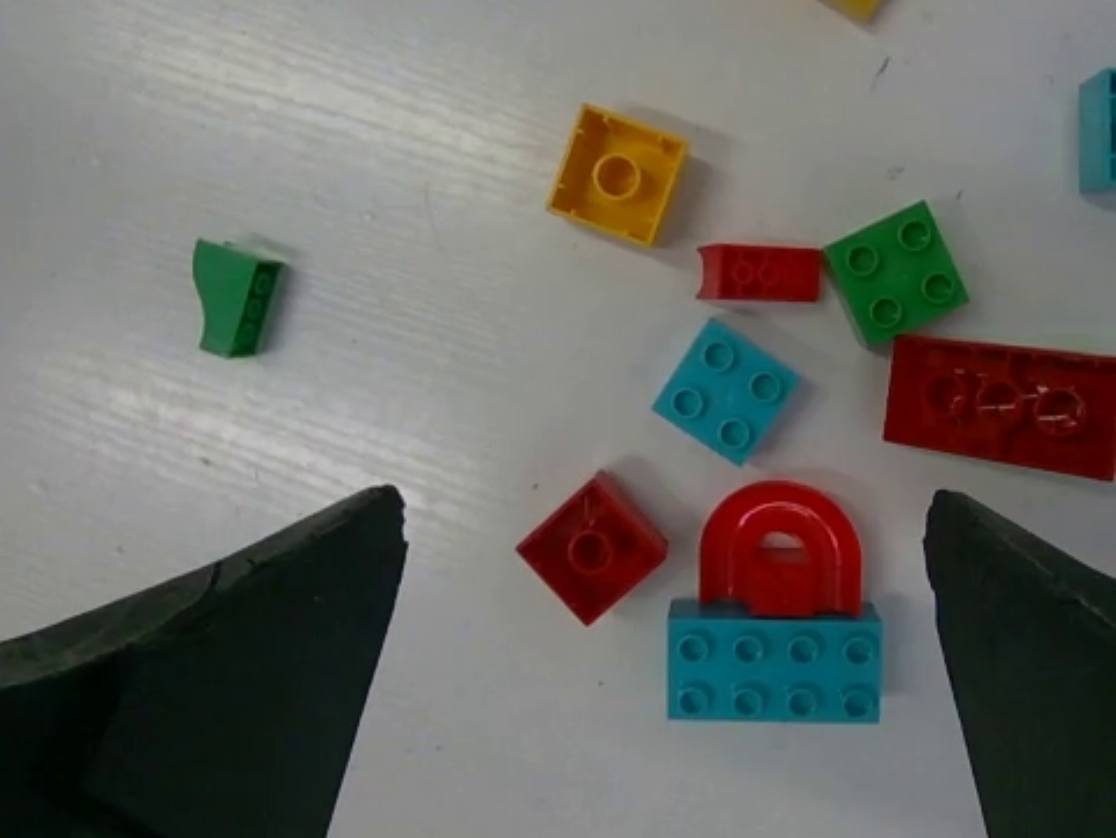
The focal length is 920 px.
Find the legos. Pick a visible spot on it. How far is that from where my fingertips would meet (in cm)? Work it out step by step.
Where the fingertips would meet: pixel (660, 510), depth ≈ 14.9 cm
Legos: pixel (725, 388), depth ≈ 26.2 cm
Ahead = object depth - fingertip depth = 26.2 - 14.9 = 11.3 cm
Right of the fingertips ≈ 1.5 cm
Down from the fingertips ≈ -2.1 cm
Distance = √(ahead² + right² + down²) = √(11.3² + 1.5² + (-2.1)²) = 11.6 cm
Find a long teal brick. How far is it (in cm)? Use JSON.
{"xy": [776, 662], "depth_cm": 26.8}
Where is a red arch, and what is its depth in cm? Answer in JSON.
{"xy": [780, 548], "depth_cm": 27.8}
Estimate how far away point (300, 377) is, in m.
0.285
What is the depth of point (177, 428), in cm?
28.8
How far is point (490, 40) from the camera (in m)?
0.272
